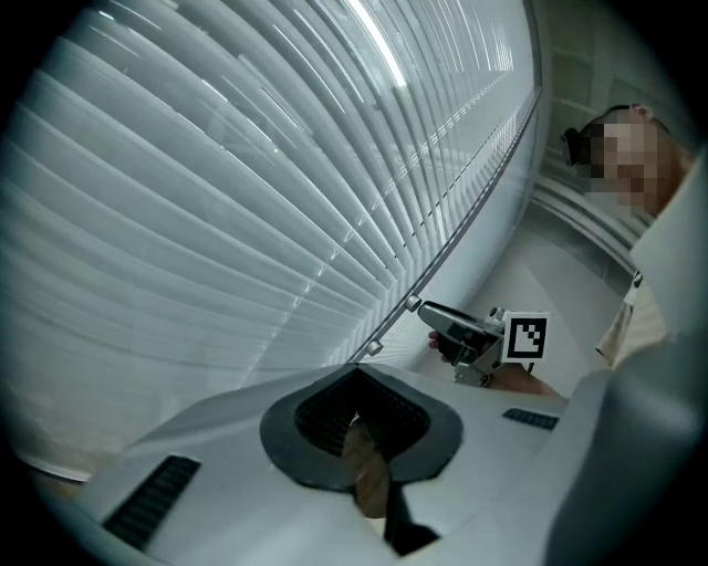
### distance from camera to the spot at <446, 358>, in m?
Around 0.271 metres.

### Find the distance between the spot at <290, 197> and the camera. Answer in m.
0.136 metres from the camera.

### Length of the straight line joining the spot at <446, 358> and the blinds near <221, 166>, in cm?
approx 39.5 centimetres

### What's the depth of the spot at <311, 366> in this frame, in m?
It's 0.305 metres away.

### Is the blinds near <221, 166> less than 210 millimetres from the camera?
yes

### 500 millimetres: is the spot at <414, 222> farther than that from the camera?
no

